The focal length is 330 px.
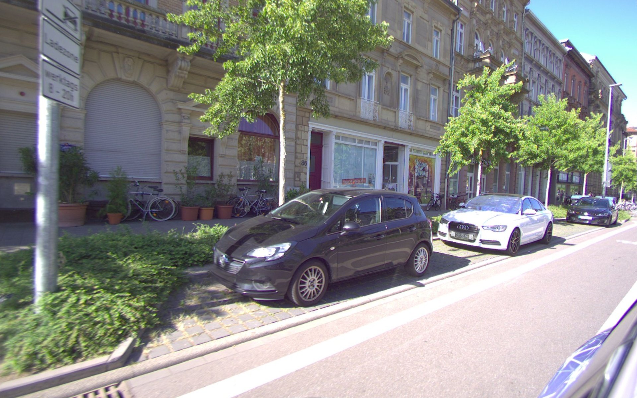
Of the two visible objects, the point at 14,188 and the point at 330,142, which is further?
the point at 330,142

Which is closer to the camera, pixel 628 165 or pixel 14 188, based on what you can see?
pixel 14 188

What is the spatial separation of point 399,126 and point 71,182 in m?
14.3

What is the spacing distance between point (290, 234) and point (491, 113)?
462 inches

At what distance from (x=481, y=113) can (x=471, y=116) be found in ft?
3.57

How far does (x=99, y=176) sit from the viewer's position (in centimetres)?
823

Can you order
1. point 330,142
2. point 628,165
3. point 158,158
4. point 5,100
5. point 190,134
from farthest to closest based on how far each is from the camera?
point 628,165 > point 330,142 > point 190,134 > point 158,158 > point 5,100

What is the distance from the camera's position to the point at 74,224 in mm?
8126

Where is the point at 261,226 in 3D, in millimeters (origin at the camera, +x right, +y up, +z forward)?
(-704, -401, 4426)

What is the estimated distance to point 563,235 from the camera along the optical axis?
453 inches

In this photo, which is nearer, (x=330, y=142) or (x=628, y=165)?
(x=330, y=142)

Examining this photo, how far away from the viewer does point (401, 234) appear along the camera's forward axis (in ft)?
17.7

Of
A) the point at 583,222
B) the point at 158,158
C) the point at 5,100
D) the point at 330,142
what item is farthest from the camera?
the point at 583,222

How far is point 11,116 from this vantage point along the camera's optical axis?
26.8 feet

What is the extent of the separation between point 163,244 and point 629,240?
14.1 metres

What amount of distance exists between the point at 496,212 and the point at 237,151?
8.97 m

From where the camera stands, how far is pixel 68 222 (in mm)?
8039

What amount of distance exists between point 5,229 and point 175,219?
3.73 meters

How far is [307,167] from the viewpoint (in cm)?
1376

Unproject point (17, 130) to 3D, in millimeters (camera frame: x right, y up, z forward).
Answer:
(-7434, 1559, 8260)

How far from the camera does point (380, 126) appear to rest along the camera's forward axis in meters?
16.6

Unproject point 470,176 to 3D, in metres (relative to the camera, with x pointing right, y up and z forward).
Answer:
(11.29, 1.32, 23.74)

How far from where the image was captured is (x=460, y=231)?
27.3 feet
